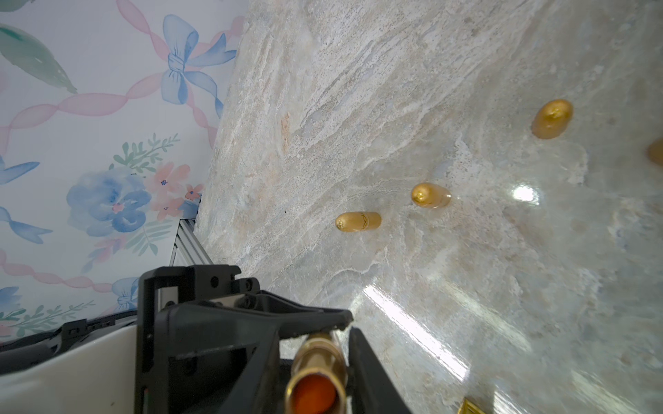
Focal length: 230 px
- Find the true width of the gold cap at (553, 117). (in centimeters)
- ~2.2 cm.
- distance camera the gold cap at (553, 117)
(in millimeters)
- ~153 mm.
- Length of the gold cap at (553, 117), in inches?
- ~1.2 in.
